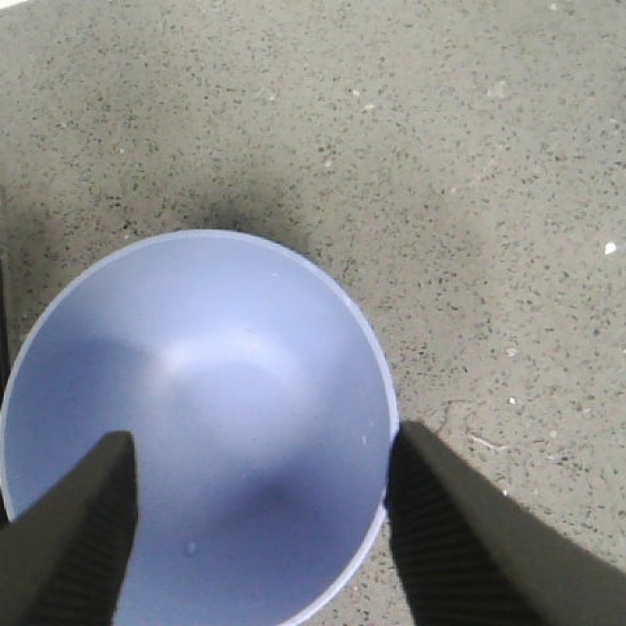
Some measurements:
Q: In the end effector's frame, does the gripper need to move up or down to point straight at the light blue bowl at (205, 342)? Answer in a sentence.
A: Move the gripper down.
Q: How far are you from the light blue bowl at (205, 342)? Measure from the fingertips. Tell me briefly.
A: 7.5 inches.
